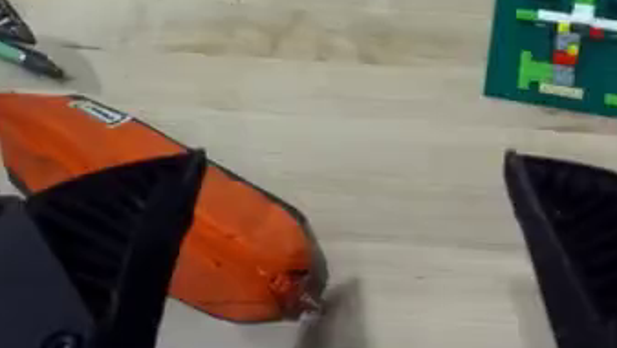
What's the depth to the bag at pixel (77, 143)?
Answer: 0.403 m
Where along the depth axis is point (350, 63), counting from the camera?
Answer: 0.513 m
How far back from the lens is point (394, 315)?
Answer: 0.454 m
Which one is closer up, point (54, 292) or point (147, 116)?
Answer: point (54, 292)
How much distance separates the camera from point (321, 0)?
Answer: 0.531 m
